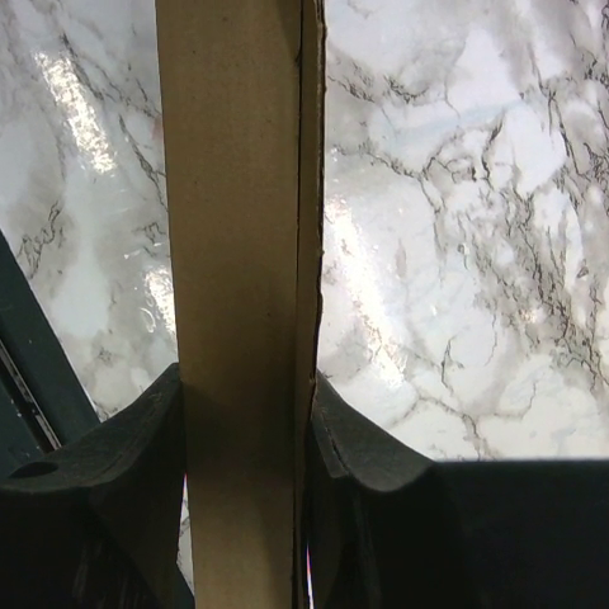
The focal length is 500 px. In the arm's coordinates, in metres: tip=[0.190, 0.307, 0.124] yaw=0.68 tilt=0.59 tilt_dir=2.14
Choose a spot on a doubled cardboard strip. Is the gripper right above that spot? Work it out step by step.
Doubled cardboard strip: pixel (242, 123)
Going straight down, the gripper lands at: (244, 372)
Offset right in the picture ≈ 0.001 m
Offset up in the picture ≈ 0.068 m
Picture right, in the arm's axes = (cos(yaw), sin(yaw)) = (cos(0.68), sin(0.68)) = (0.778, 0.629)
Picture up, in the arm's axes = (-sin(yaw), cos(yaw)) = (-0.629, 0.778)
Move = offset right * picture right + offset up * picture up = 0.001 * (0.778, 0.629) + 0.068 * (-0.629, 0.778) = (-0.042, 0.054) m
Target = tip + move = (0.190, 0.307) + (-0.042, 0.054) = (0.148, 0.361) m
Length of the move = sqrt((-0.042)^2 + 0.054^2) = 0.068 m
Lined up (within 0.02 m)? 0.068 >= 0.02, so no
